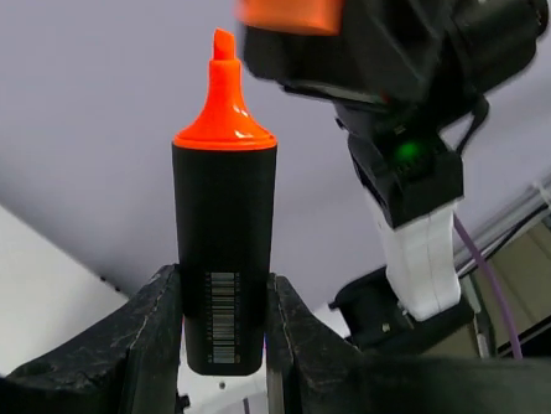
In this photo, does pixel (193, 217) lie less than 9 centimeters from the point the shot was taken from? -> no
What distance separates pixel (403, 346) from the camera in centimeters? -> 48.6
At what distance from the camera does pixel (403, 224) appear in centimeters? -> 34.7
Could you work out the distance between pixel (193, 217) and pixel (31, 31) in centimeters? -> 65.3
